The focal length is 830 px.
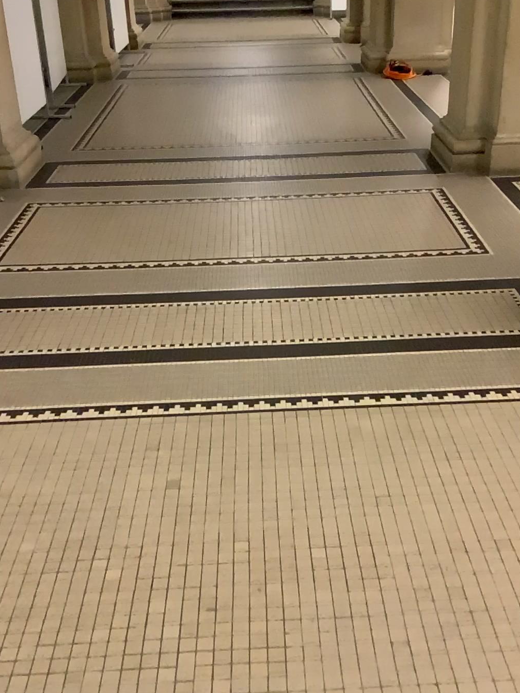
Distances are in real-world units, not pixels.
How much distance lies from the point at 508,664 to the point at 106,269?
302 cm

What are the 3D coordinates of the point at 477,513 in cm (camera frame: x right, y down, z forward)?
(66, 51, 250)

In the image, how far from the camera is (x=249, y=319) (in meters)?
3.79

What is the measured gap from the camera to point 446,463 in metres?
2.74

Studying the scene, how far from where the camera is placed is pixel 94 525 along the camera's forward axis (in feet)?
8.32

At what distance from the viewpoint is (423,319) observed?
12.2ft

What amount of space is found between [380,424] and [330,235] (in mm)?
1938

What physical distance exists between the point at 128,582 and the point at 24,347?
162 cm

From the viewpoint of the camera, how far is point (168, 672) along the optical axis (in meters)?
2.03

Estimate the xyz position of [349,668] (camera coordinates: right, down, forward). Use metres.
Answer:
(0.22, 0.77, 2.01)

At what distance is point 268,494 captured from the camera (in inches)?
104

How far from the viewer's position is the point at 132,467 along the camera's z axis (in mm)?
2809

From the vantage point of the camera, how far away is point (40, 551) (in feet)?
7.99

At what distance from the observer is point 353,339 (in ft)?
11.7

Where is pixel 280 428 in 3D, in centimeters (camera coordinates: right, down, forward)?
(7, 29, 298)

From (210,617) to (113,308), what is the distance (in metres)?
2.08
